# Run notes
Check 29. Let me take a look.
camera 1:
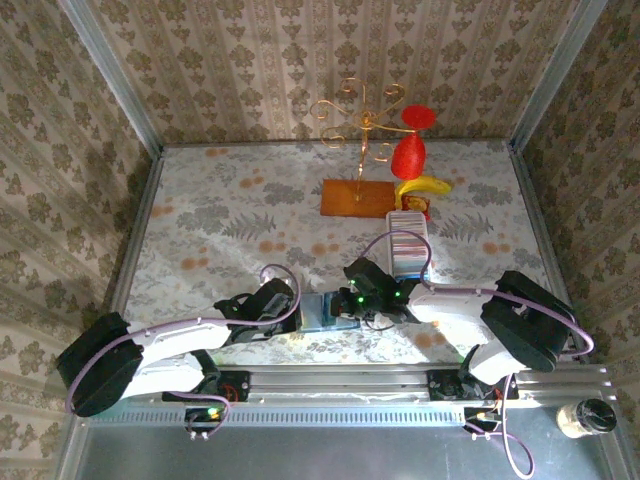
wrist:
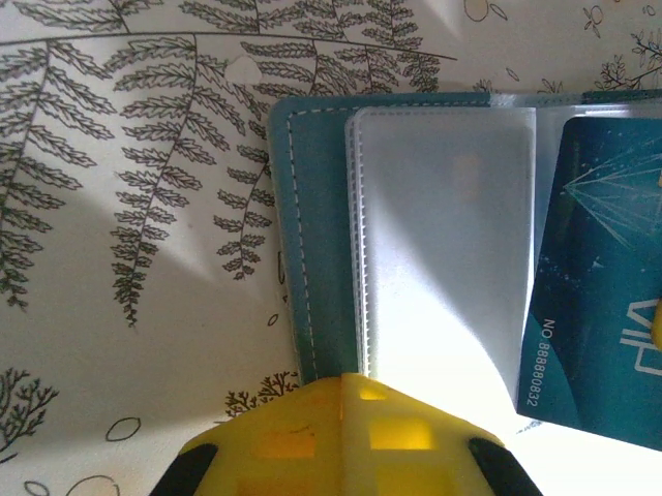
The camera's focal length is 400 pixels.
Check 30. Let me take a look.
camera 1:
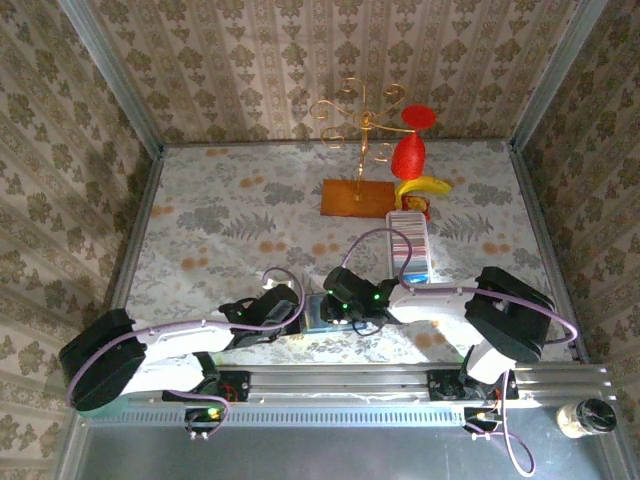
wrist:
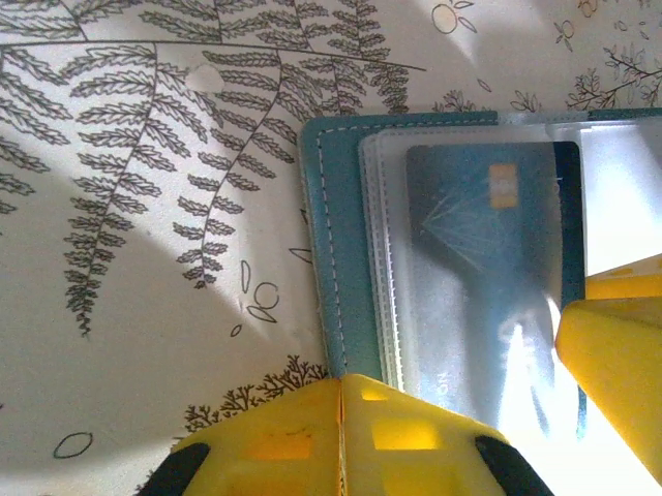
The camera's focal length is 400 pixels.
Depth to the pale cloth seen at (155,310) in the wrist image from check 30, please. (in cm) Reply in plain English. The pale cloth seen at (155,310) in the wrist image from check 30 sits 8.0 cm from the camera.
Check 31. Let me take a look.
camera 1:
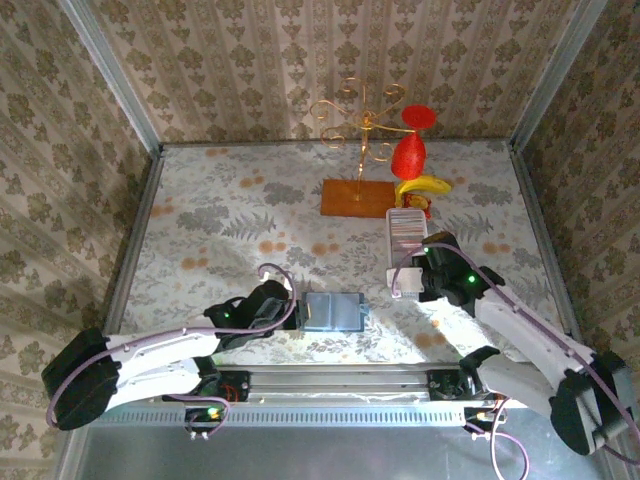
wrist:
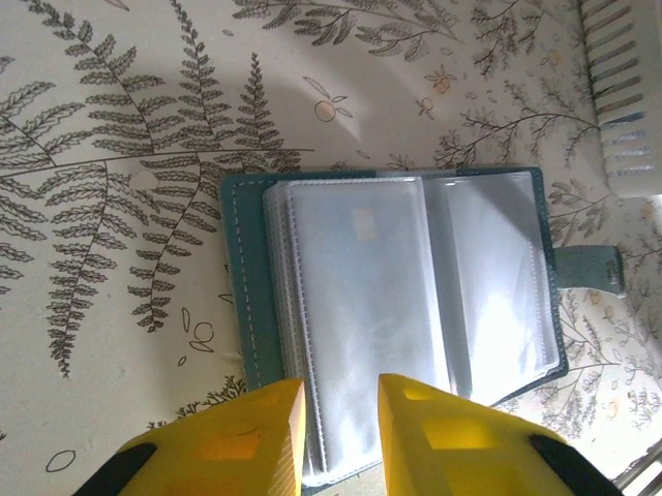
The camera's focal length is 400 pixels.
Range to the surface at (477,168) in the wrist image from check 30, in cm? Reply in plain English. From the lens, the surface at (477,168) in the wrist image from check 30 is about 10.0 cm away.
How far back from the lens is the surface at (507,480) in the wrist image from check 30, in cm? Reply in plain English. From the lens, the surface at (507,480) in the wrist image from check 30 is about 5.3 cm away.
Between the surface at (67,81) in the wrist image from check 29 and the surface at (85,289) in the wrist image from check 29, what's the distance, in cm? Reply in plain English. The vector from the surface at (67,81) in the wrist image from check 29 to the surface at (85,289) in the wrist image from check 29 has a length of 3.6 cm.
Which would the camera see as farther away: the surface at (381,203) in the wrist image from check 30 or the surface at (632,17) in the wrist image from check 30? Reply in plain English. Of the surface at (381,203) in the wrist image from check 30 and the surface at (632,17) in the wrist image from check 30, the one farther from the camera is the surface at (632,17) in the wrist image from check 30.
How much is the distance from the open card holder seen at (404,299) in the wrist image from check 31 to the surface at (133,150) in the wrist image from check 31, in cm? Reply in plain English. Straight-line distance, the open card holder seen at (404,299) in the wrist image from check 31 to the surface at (133,150) in the wrist image from check 31: 9.9 cm.
